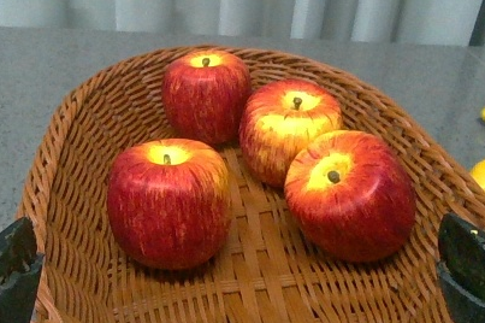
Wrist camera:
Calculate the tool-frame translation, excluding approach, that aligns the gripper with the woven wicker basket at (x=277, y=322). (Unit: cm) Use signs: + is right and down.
3.9, 14.3
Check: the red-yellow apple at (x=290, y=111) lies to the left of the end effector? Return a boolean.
False
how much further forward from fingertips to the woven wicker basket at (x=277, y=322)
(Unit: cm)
8.4
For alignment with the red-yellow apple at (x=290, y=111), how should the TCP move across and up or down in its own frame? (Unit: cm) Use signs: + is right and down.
6.0, 8.1
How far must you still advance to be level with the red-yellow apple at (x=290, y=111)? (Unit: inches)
7.7
